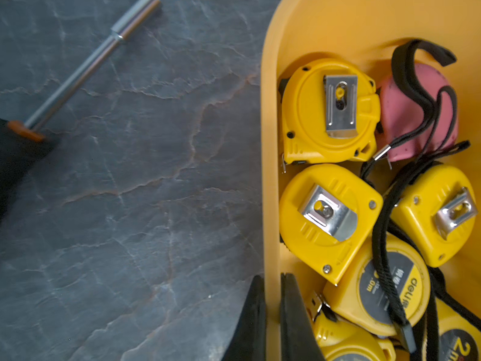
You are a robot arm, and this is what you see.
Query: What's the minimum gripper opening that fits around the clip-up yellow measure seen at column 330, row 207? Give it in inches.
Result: 2.2in
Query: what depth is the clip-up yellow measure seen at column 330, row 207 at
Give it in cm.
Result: 11.9cm
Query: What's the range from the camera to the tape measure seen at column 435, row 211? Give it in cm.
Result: 12.8cm
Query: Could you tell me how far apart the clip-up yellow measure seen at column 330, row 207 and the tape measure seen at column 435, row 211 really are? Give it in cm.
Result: 7.0cm
